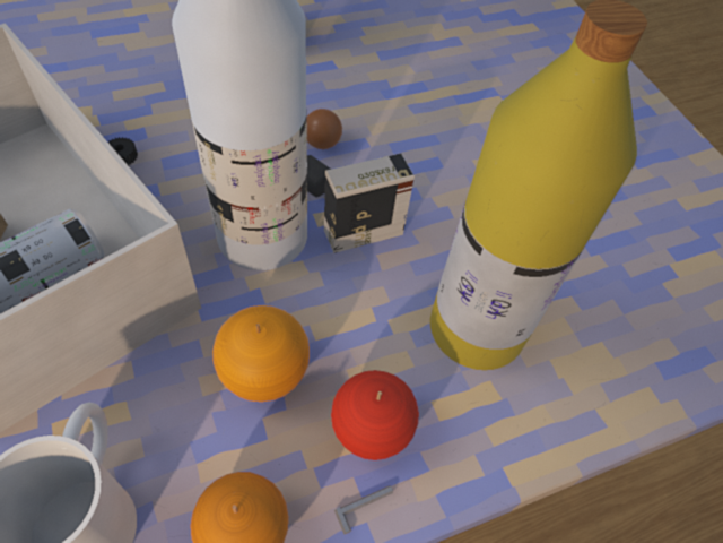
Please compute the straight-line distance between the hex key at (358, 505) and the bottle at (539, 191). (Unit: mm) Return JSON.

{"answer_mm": 266}

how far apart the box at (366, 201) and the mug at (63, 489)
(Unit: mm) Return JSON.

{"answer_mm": 329}

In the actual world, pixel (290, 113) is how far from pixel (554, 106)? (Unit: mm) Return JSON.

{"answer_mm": 193}

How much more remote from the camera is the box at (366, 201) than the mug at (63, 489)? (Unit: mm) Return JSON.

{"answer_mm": 96}

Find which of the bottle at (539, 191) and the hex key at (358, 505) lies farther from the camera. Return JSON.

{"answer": "hex key"}

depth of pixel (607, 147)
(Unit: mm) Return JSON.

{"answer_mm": 337}

